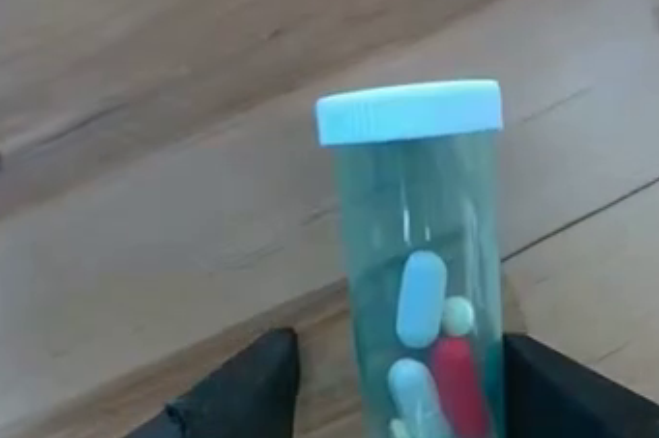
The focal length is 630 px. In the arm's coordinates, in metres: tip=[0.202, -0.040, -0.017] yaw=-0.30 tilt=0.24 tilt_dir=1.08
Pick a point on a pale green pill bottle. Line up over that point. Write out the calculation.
Pale green pill bottle: pixel (418, 288)
Going straight down, the gripper lands at: (408, 363)
Offset right in the picture ≈ 0.001 m
Offset up in the picture ≈ 0.014 m
Picture right, in the arm's axes = (cos(yaw), sin(yaw)) = (cos(-0.30), sin(-0.30)) = (0.955, -0.296)
Picture up, in the arm's axes = (-sin(yaw), cos(yaw)) = (0.296, 0.955)
Move = offset right × picture right + offset up × picture up = 0.001 × (0.955, -0.296) + 0.014 × (0.296, 0.955) = (0.005, 0.013) m
Target = tip + move = (0.202, -0.040) + (0.005, 0.013) = (0.207, -0.027) m
Distance to move = √(0.005² + 0.013²) = 0.014 m
Lined up to begin with (within 0.02 m)? 0.014 < 0.02, so yes
